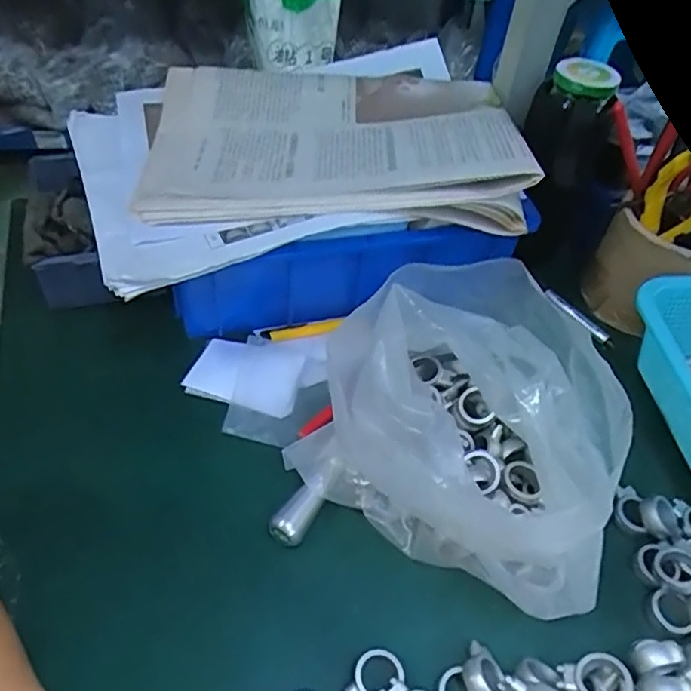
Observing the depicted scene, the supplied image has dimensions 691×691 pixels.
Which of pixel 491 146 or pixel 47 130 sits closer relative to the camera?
pixel 491 146

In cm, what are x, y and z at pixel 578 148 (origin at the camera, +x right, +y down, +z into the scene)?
(17.5, -14.8, 45.2)

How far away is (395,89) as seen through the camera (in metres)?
0.506

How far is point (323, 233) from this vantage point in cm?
40.6

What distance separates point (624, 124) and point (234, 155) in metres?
0.280

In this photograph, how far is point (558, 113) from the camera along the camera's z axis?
0.460 m

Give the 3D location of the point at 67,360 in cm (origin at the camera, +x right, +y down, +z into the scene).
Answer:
(-20.2, 1.1, 43.6)

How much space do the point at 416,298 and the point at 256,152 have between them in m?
0.184

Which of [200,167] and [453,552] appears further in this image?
[200,167]

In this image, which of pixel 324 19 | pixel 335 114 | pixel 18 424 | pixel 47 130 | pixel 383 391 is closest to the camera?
pixel 383 391

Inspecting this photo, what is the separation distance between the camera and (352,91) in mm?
501

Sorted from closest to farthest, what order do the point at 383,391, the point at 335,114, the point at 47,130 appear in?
the point at 383,391, the point at 335,114, the point at 47,130

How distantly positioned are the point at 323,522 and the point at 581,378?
173mm

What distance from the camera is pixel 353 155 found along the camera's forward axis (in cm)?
44.3

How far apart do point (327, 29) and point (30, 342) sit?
3.948ft

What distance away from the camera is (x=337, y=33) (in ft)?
4.524

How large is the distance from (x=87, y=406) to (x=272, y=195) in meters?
0.197

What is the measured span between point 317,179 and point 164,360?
171 mm

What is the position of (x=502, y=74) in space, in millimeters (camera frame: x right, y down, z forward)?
(129, -222, 492)

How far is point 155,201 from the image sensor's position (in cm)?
41.4

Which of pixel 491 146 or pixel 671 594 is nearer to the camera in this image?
pixel 671 594

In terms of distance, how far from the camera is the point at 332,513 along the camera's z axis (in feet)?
1.213

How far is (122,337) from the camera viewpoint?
0.452 m
